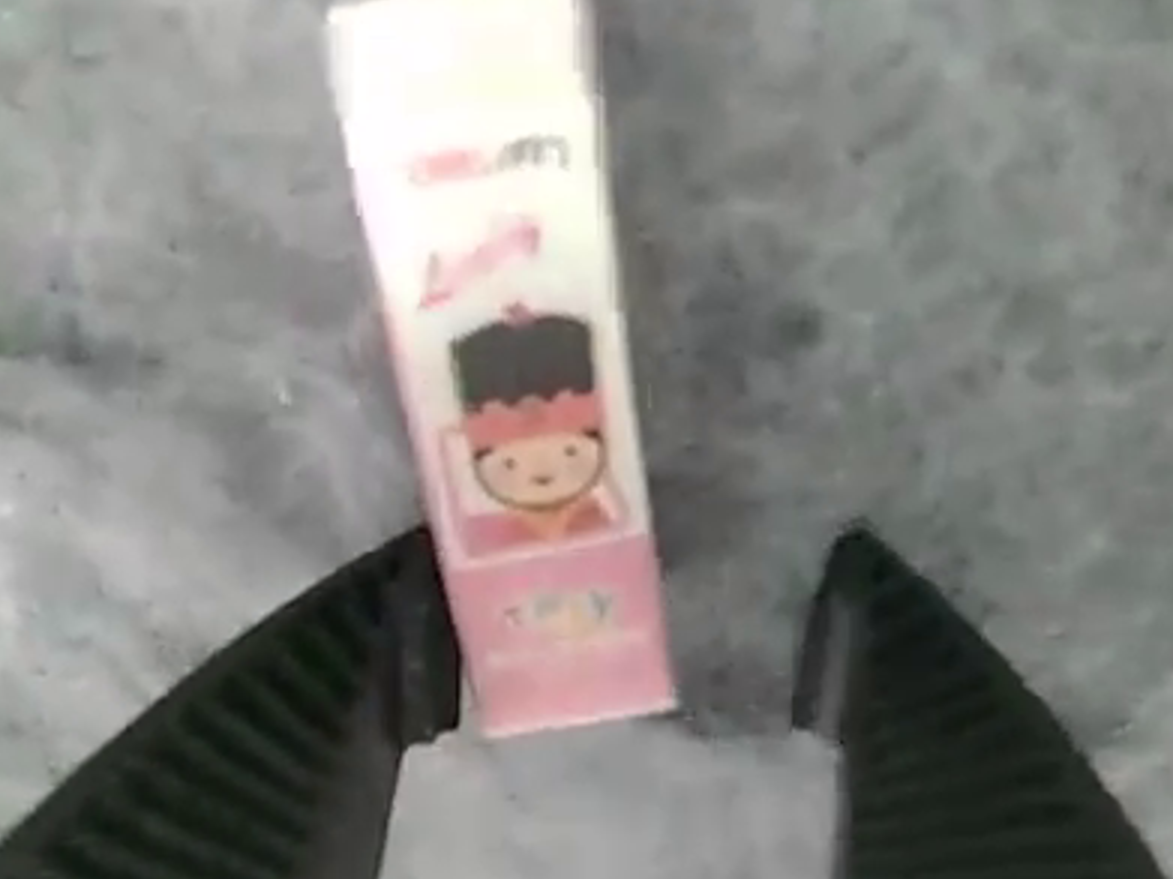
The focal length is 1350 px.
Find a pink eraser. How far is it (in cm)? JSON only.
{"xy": [463, 61], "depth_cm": 8.5}
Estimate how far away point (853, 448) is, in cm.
11.3
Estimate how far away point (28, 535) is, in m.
0.119
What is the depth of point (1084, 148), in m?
0.102
